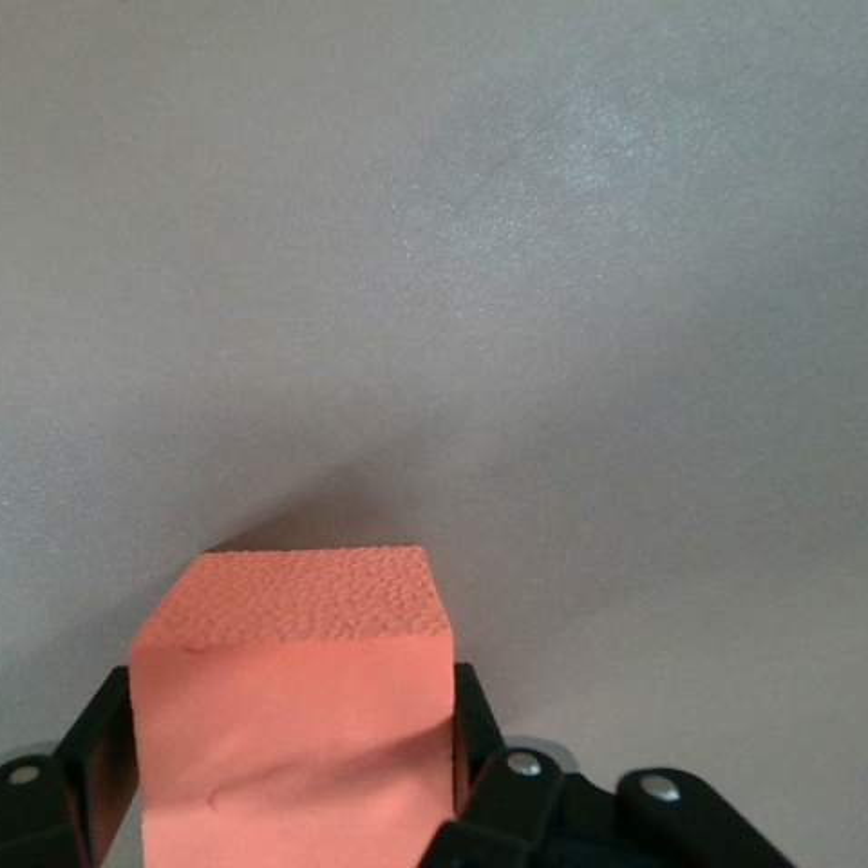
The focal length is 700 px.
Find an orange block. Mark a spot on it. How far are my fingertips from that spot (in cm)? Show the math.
Where the fingertips would meet: pixel (292, 691), depth: about 16.4 cm
Orange block: pixel (292, 688), depth: about 12.6 cm
Forward = object depth - fingertip depth = 12.6 - 16.4 = -3.8 cm
Right of the fingertips: about 0.2 cm
Down from the fingertips: about -1.4 cm
Straight-line distance = sqrt(forward^2 + right^2 + down^2) = sqrt((-3.8)^2 + 0.2^2 + (-1.4)^2) = 4.1 cm
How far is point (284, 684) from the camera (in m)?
0.126
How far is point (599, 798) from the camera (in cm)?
11.0
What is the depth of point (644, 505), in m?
0.185
